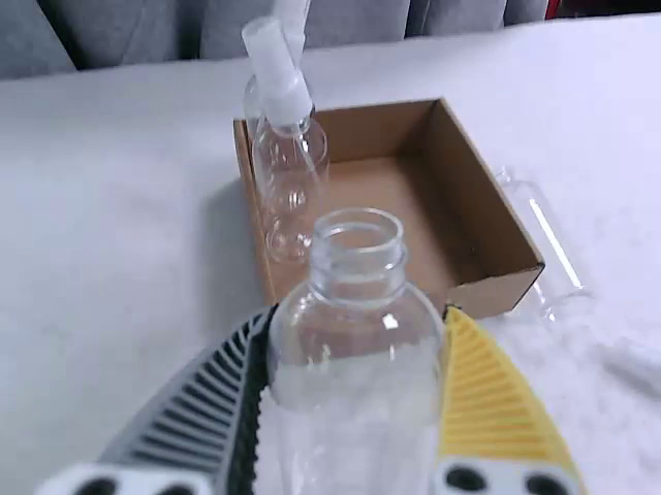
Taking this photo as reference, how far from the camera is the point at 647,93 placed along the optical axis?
1.540 ft

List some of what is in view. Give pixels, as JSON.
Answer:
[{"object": "open bottle", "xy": [356, 372]}]

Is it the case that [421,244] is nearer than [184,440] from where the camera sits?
No

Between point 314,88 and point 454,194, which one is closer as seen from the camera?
point 454,194

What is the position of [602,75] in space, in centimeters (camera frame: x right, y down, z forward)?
(28.3, -18.1, 48.8)

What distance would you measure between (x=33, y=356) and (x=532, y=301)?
309mm

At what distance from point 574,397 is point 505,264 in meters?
0.085

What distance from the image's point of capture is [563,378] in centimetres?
27.4

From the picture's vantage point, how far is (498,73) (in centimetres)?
48.5

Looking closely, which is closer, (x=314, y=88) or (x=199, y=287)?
(x=199, y=287)

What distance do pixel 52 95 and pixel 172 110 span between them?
117mm

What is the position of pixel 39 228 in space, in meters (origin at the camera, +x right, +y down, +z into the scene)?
(-0.212, -0.015, 0.340)

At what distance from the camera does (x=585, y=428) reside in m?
0.256

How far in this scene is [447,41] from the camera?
0.517 metres

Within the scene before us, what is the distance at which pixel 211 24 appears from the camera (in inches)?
17.25

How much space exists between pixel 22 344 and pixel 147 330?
0.073 meters

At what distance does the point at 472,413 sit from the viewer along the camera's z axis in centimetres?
8.8

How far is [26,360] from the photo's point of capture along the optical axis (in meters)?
0.273
